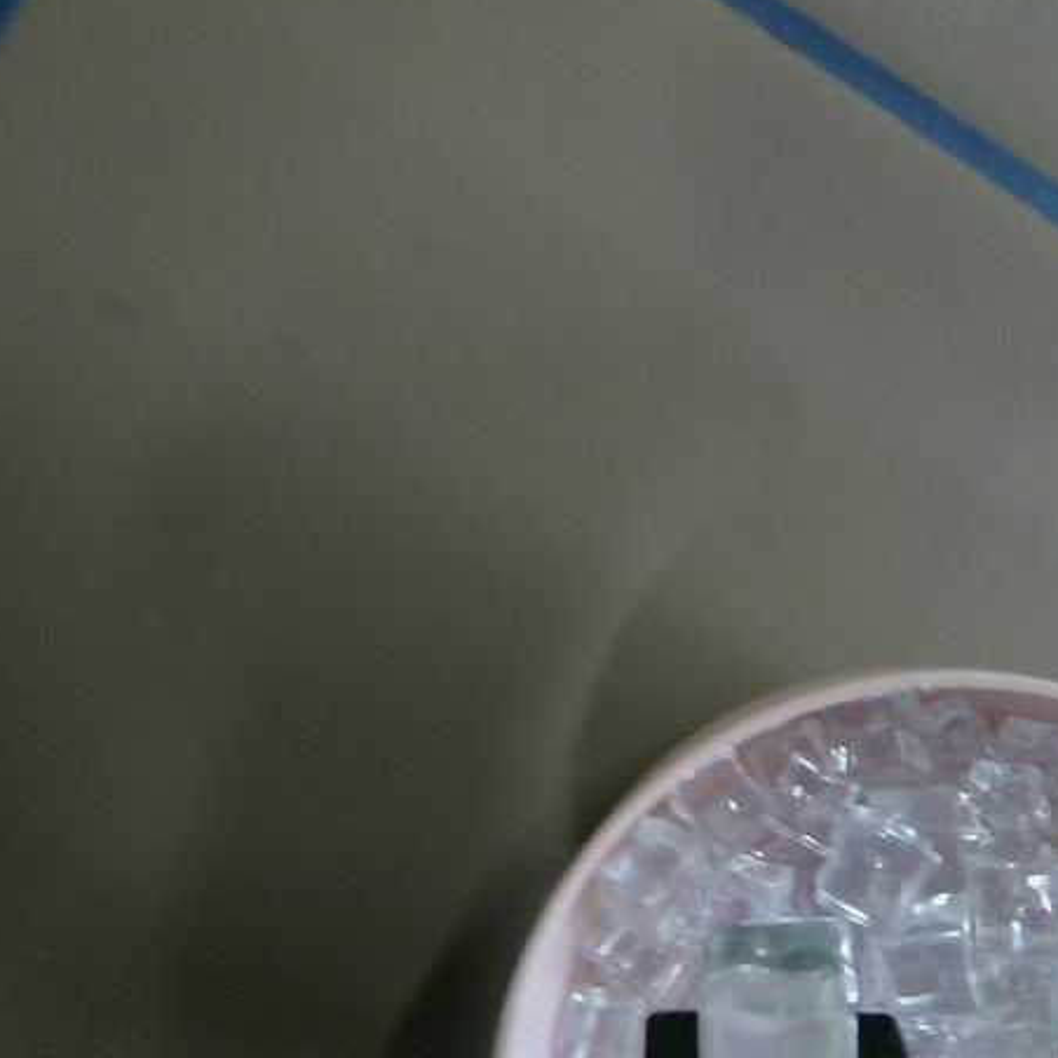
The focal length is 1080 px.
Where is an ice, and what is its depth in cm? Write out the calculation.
Location: (871, 880)
Edges: (854, 920), (899, 825)
Size in the image = sqrt((899 - 854)^2 + (920 - 825)^2) = 105 px
True size: about 2.7 cm
Depth = focal length * true size / size in the image = 1080 * 2.7 / 105 = 27.8 cm
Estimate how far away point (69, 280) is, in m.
0.315
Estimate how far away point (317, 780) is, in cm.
32.9
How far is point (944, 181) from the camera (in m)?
0.324
